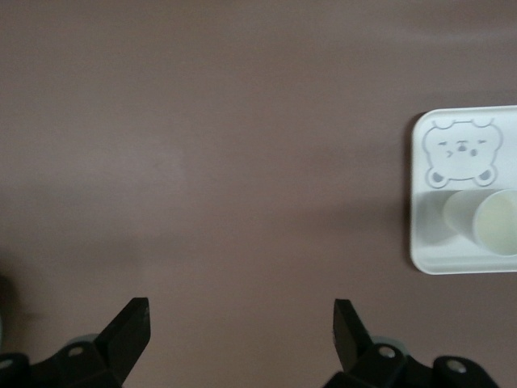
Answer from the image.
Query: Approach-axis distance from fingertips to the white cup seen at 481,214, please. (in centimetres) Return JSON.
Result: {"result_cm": 17.7}
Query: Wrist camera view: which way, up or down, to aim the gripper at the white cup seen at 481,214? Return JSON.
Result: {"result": "up"}
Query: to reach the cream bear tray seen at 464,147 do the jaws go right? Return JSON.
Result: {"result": true}
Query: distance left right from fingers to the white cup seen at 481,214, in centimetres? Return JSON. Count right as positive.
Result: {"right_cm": 25.0}
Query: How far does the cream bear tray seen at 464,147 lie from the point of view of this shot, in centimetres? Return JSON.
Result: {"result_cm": 41.2}
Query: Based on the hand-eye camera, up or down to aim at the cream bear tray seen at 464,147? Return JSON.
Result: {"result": "up"}
